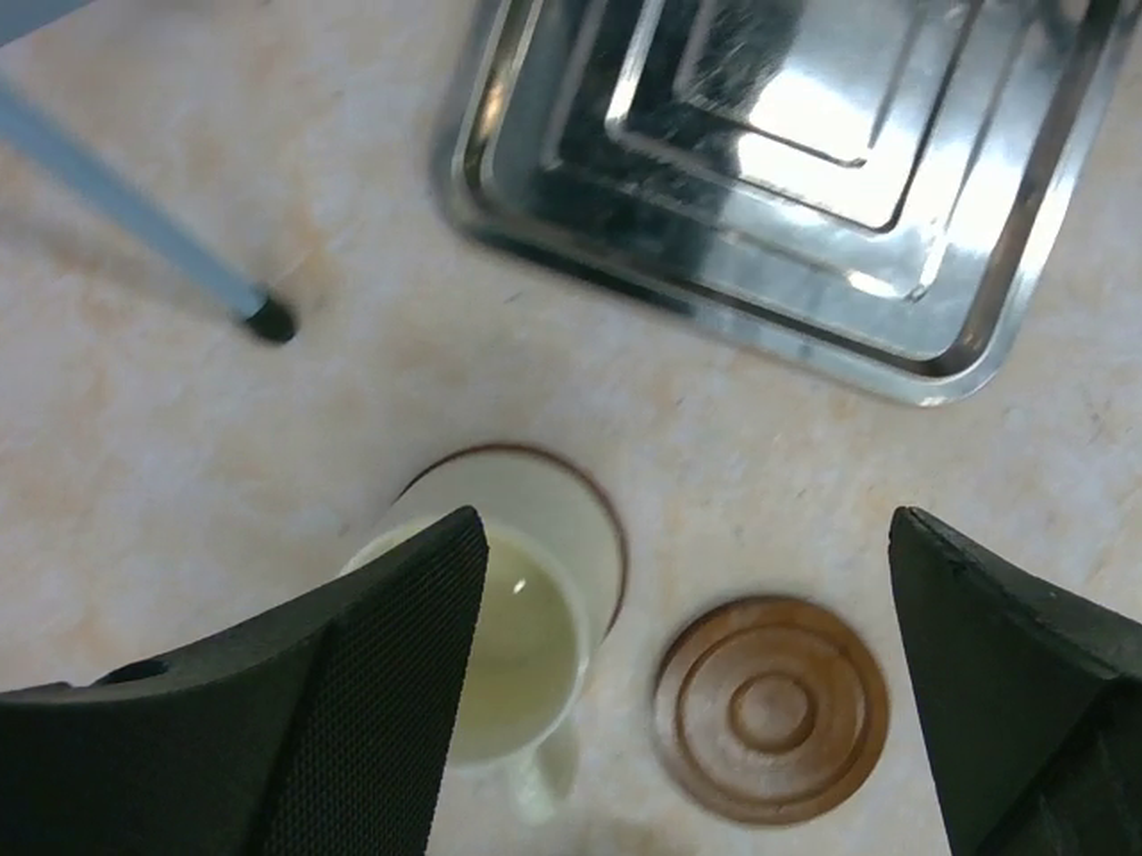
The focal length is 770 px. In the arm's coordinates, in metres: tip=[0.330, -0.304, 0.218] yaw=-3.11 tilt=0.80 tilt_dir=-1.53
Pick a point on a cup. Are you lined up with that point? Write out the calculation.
Cup: at (555, 569)
Where the gripper would land if lowered vertically: (690, 441)
Gap right in the image ≈ -0.043 m
Gap up in the image ≈ -0.034 m
Image right, in the arm's axes = (cos(yaw), sin(yaw)) = (cos(-3.11), sin(-3.11)) = (-1.000, -0.032)
Image up, in the arm's axes = (-sin(yaw), cos(yaw)) = (0.032, -1.000)
Move = gap right × image right + gap up × image up = -0.043 × (-1.000, -0.032) + (-0.034) × (0.032, -1.000) = (0.042, 0.035) m
Goal = tip + move = (0.330, -0.304) + (0.042, 0.035) = (0.372, -0.269) m
Length of the move = √(0.042² + 0.035²) = 0.055 m
Lined up (within 0.02 m)? 0.055 ≥ 0.02, so no
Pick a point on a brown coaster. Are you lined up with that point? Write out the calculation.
Brown coaster: at (771, 699)
Where the gripper would land if lowered vertically: (690, 441)
Gap right in the image ≈ 0.037 m
Gap up in the image ≈ -0.118 m
Image right, in the arm's axes = (cos(yaw), sin(yaw)) = (cos(-3.11), sin(-3.11)) = (-1.000, -0.032)
Image up, in the arm's axes = (-sin(yaw), cos(yaw)) = (0.032, -1.000)
Move = gap right × image right + gap up × image up = 0.037 × (-1.000, -0.032) + (-0.118) × (0.032, -1.000) = (-0.041, 0.117) m
Goal = tip + move = (0.330, -0.304) + (-0.041, 0.117) = (0.289, -0.187) m
Length of the move = √((-0.041)² + 0.117²) = 0.124 m
Lined up (within 0.02 m)? 0.124 ≥ 0.02, so no
